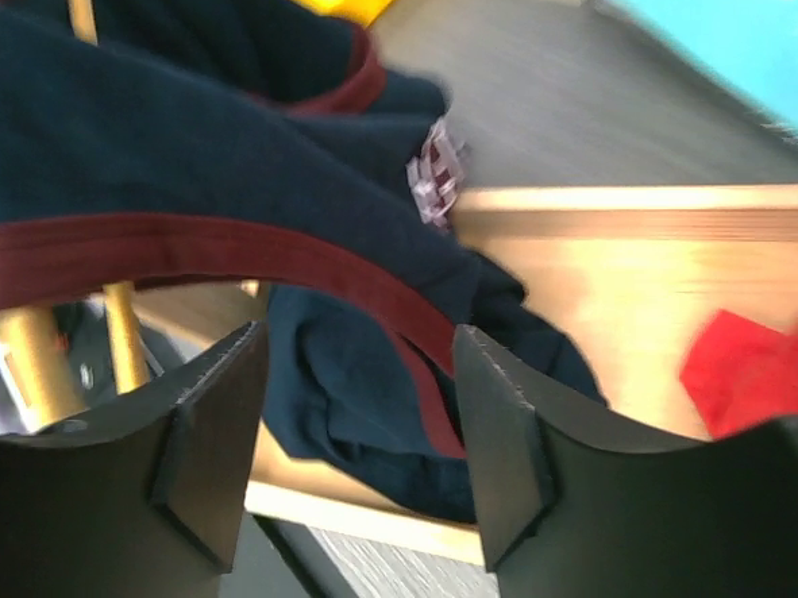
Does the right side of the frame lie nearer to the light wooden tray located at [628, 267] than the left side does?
yes
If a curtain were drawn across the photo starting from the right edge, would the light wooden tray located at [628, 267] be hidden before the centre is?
yes
